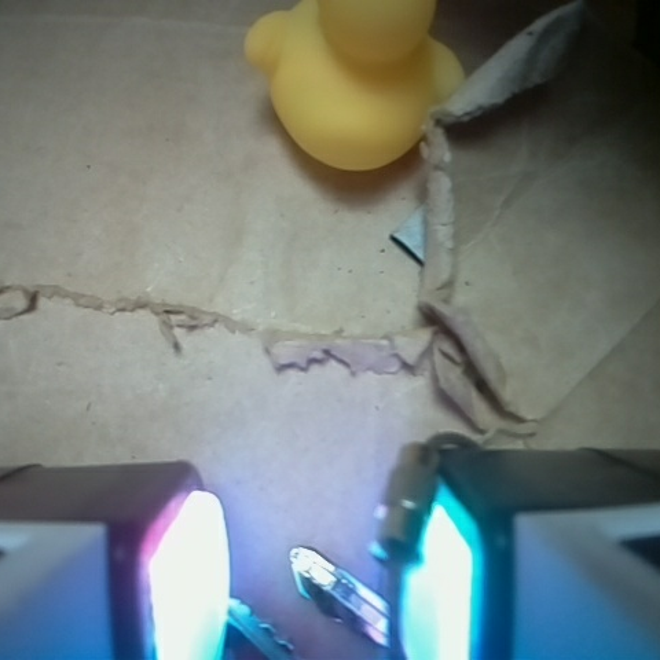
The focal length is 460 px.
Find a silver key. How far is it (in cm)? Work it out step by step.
Pixel: (338, 590)
Edges: (290, 561), (388, 629)
Size in the image = √((388 - 290)² + (629 - 561)²) = 119 px
Actual size ≈ 1.7 cm
Distance from the camera = focal length × actual size / size in the image = 460 × 1.7 / 119 = 6.6 cm
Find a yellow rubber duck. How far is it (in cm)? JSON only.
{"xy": [358, 83], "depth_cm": 6.9}
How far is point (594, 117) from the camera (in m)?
0.082
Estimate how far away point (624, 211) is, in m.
0.079
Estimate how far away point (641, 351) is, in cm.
7.3
